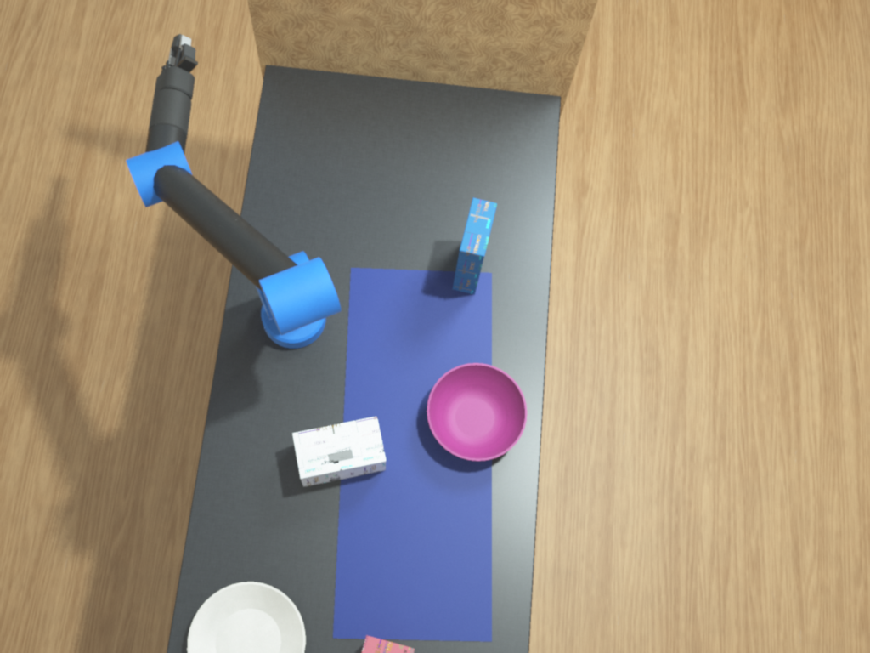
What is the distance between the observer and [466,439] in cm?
157.5

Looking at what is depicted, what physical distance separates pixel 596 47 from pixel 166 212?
1.139 meters

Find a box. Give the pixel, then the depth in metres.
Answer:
(474, 245), 1.512 metres

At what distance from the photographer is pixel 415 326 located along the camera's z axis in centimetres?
163.5

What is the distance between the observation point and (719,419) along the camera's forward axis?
2.288 meters

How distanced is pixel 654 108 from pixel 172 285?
124.3cm

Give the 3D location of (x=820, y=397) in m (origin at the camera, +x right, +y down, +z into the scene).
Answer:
(0.872, 0.160, 2.316)

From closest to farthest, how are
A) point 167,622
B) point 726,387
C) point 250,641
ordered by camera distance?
point 250,641 < point 167,622 < point 726,387

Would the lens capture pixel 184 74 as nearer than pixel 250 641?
No

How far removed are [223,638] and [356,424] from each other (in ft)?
1.172

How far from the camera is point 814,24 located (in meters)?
2.645

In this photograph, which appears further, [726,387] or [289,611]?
[726,387]

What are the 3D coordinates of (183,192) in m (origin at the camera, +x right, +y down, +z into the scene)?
(-0.359, -0.191, 1.459)

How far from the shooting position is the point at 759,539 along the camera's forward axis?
7.234 feet

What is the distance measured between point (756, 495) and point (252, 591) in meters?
1.229

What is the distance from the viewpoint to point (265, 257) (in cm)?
133.1

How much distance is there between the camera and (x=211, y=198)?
1441mm

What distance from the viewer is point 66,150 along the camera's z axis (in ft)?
7.942
